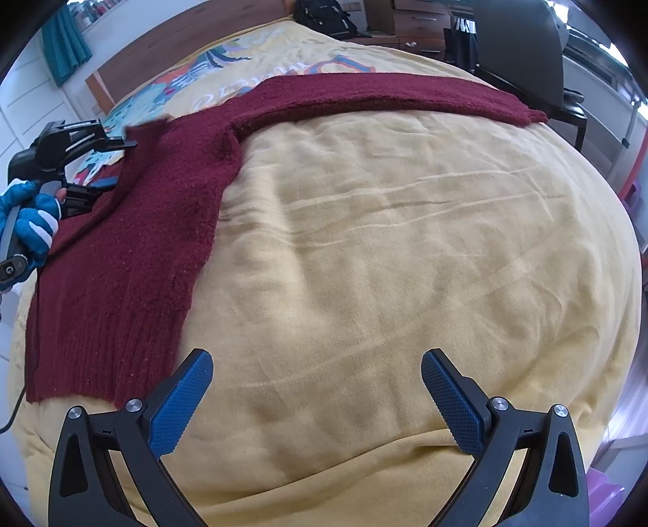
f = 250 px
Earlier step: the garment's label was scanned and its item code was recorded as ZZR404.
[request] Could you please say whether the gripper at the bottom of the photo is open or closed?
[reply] It is open
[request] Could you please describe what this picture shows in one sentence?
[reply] A wrist-camera view shows a gripper above a bed with a pale yellow sheet, where a dark red knitted garment is spread out and a blue-gloved hand holds another gripper device at the left.
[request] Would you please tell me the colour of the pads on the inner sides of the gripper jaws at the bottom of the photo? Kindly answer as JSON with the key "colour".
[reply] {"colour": "blue"}
[request] Between the spot at pixel (399, 82) and the yellow bed at pixel (385, 243), what's the distance, in centimetres?
[reply] 26.3
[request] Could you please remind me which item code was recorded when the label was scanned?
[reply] ZZR404
[request] Give me the depth of the spot at pixel (367, 436). I need it in centimetres.
[reply] 11.3
[request] Tell me which of the spot at pixel (399, 82) and the yellow bed at pixel (385, 243) is more distant from the lens.
[reply] spot at pixel (399, 82)
[request] From where this photo was taken, how far away is the spot at pixel (168, 352), in centimetres?
[reply] 13.6
